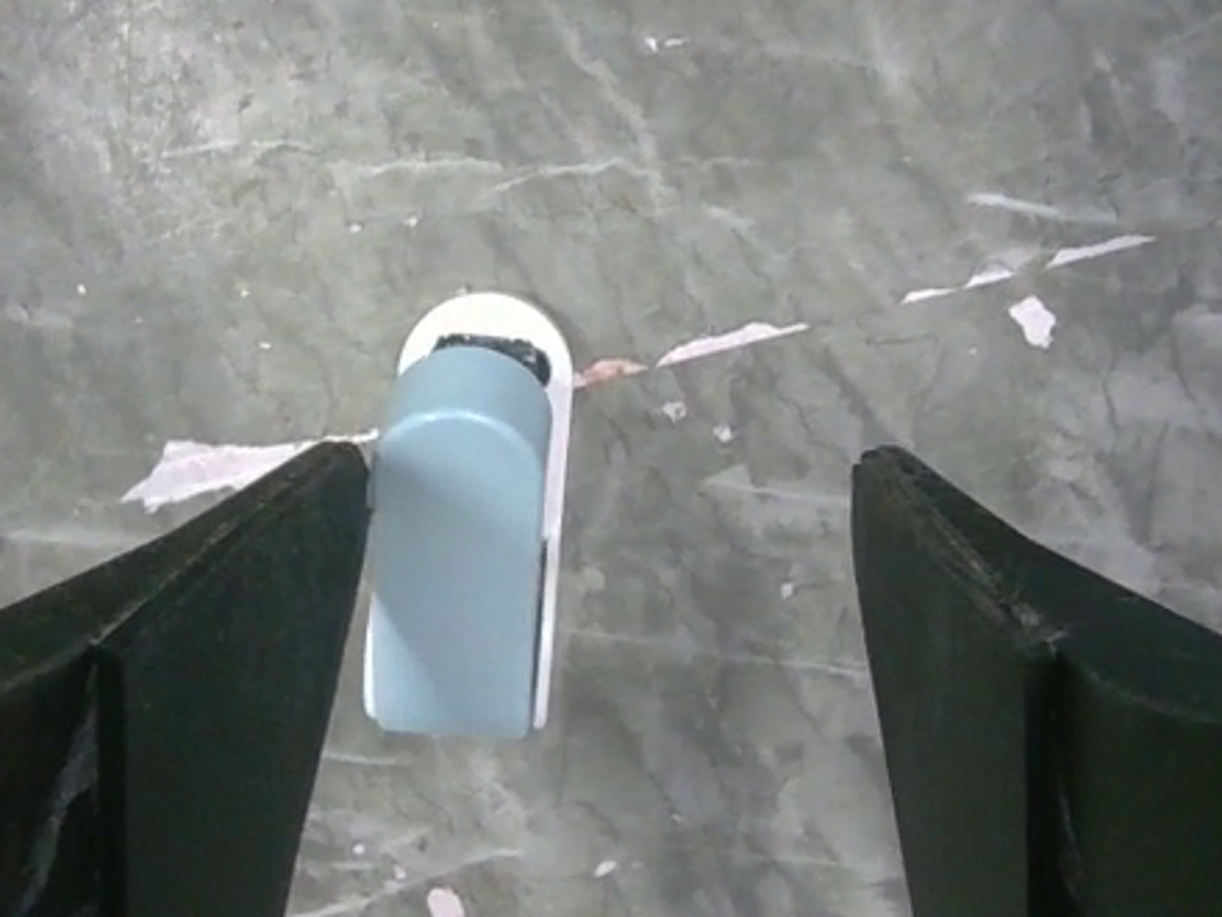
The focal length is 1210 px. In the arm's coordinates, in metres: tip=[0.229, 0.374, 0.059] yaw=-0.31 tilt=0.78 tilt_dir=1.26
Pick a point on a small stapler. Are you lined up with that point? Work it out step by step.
Small stapler: at (465, 543)
Spot straight below the gripper: (621, 405)
Error right in the picture ≈ -0.018 m
Error up in the picture ≈ -0.010 m
Picture right, in the arm's axes = (cos(yaw), sin(yaw)) = (cos(-0.31), sin(-0.31)) = (0.952, -0.305)
Picture up, in the arm's axes = (-sin(yaw), cos(yaw)) = (0.305, 0.952)
Move = error right · picture right + error up · picture up = -0.018 · (0.952, -0.305) + (-0.010) · (0.305, 0.952) = (-0.020, -0.004) m
New position = tip + move = (0.229, 0.374) + (-0.020, -0.004) = (0.209, 0.370) m
Length of the move = √((-0.020)² + (-0.004)²) = 0.02040 m
Lined up (within 0.02 m)? 0.02040 ≥ 0.02, so no
